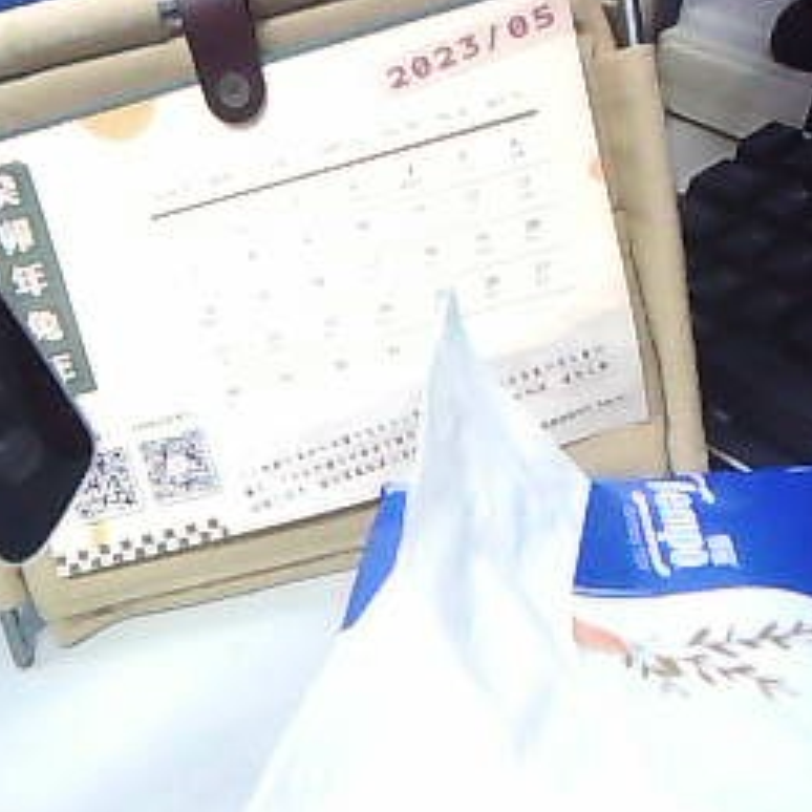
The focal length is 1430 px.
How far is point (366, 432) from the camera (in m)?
0.366
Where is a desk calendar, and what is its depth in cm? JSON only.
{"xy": [228, 287], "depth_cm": 35.6}
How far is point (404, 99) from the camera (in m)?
0.338
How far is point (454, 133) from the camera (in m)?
0.340
